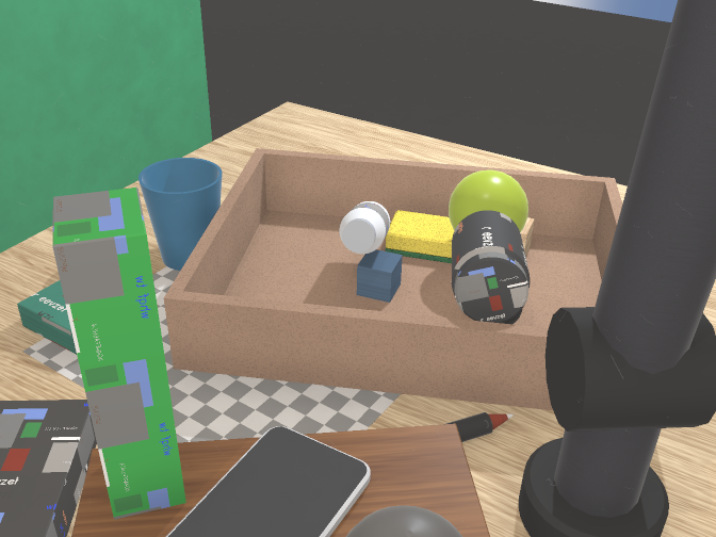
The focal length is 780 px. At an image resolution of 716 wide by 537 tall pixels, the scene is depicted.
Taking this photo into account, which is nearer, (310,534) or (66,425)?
(310,534)

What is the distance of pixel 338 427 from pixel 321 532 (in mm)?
213

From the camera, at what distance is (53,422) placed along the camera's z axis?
0.572 m

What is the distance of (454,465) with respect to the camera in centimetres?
46.0

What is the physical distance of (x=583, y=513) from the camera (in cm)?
51.0

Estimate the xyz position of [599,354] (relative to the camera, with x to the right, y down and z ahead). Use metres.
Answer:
(0.137, 0.049, 0.438)

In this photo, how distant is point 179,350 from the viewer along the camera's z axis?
66.4 cm

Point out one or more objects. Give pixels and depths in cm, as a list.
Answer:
- jar (489,267): 62.1 cm
- bottle (364,227): 70.7 cm
- cup (181,209): 75.7 cm
- sponge (420,237): 81.8 cm

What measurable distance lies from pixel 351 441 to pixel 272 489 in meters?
0.063

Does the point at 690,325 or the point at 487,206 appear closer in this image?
the point at 690,325

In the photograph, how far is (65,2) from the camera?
1011 mm

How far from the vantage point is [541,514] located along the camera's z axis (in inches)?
20.20

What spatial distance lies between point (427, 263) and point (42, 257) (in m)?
0.406

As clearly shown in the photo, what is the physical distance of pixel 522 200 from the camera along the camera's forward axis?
2.477ft

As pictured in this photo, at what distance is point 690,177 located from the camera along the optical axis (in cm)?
36.5

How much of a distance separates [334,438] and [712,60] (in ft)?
0.964

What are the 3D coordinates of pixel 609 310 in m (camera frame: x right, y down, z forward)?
(0.141, 0.024, 0.433)
